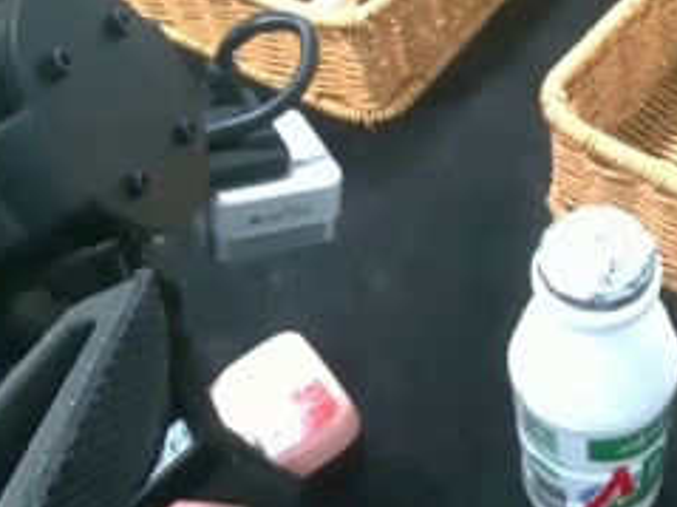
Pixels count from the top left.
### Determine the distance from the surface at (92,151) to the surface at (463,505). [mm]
Roughly 202 mm

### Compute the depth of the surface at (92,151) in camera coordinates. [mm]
Roughly 224 mm

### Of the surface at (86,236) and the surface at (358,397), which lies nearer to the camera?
The surface at (86,236)

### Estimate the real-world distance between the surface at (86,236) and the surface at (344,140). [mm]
Roughly 255 mm

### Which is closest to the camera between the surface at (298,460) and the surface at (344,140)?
The surface at (298,460)

